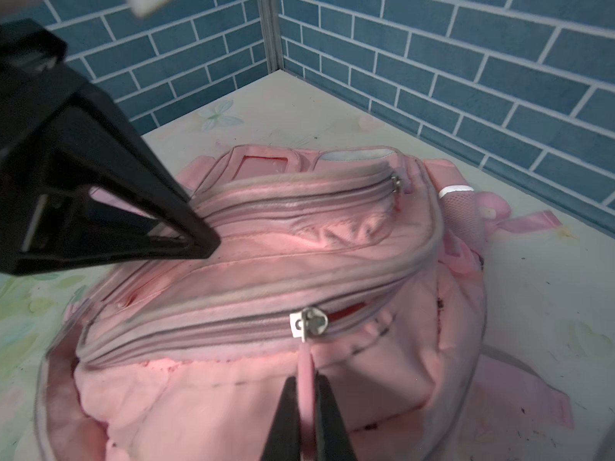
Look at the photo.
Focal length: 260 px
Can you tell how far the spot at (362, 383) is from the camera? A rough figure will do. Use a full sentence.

Measured from the camera, the spot at (362, 383) is 13 cm away.

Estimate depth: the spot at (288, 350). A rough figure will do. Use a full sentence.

The spot at (288, 350) is at a depth of 12 cm.

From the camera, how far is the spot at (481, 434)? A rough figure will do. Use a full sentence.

The camera sees the spot at (481, 434) at a depth of 23 cm.

